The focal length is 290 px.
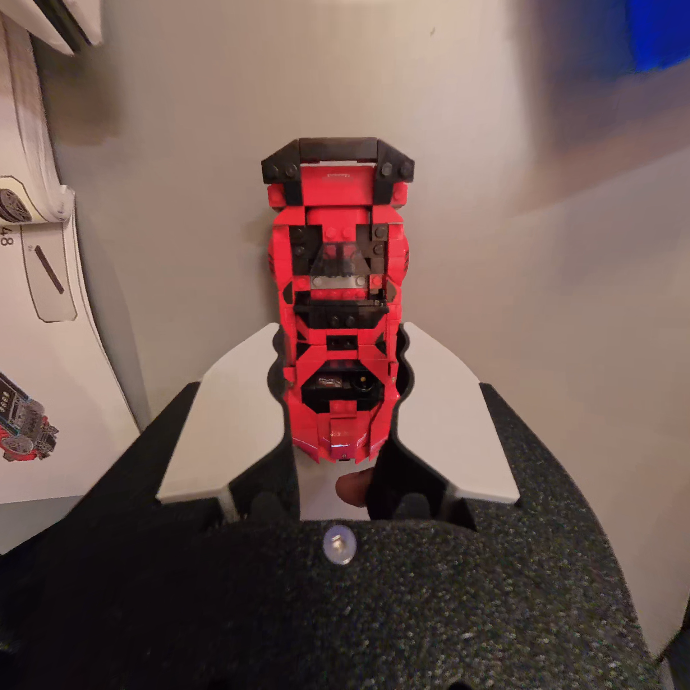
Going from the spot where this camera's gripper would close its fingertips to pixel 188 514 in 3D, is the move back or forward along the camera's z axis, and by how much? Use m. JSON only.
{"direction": "back", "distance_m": 0.087}

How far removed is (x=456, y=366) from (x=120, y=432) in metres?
0.209

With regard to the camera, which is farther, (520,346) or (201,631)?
(520,346)

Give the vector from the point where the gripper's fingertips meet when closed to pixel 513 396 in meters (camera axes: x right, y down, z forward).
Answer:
(0.121, 0.045, 0.059)

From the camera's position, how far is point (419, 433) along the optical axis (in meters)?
0.075

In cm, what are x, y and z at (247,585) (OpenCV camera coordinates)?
(-1.5, 3.7, 4.5)

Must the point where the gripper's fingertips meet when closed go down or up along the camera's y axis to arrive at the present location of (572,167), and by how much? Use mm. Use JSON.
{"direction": "up", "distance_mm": 92}

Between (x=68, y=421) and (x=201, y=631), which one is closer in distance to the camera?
(x=201, y=631)

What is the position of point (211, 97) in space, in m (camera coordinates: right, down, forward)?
(-0.067, -0.125, 0.146)

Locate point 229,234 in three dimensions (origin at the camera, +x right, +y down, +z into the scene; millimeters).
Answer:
(-66, -62, 164)

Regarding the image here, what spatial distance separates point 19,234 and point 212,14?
0.145 meters

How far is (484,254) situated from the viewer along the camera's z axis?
17.6 centimetres

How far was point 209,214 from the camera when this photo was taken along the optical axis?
16.1 centimetres

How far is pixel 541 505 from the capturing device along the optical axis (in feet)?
0.198

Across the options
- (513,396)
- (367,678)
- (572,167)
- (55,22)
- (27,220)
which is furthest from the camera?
(513,396)

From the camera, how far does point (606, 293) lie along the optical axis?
7.33 inches

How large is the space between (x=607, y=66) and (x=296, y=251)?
7.47 inches

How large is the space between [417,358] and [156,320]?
15.9 cm

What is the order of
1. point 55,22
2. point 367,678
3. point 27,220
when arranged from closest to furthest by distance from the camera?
1. point 367,678
2. point 55,22
3. point 27,220

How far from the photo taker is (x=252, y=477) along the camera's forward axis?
0.215 feet

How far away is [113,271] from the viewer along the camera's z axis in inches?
6.53

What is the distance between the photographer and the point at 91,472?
19.7 cm

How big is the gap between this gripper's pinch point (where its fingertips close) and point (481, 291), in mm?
98

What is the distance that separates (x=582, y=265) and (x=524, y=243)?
4.1 centimetres

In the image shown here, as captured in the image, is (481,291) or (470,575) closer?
(470,575)

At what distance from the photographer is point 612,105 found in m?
0.157

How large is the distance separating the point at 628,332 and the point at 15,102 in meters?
0.359
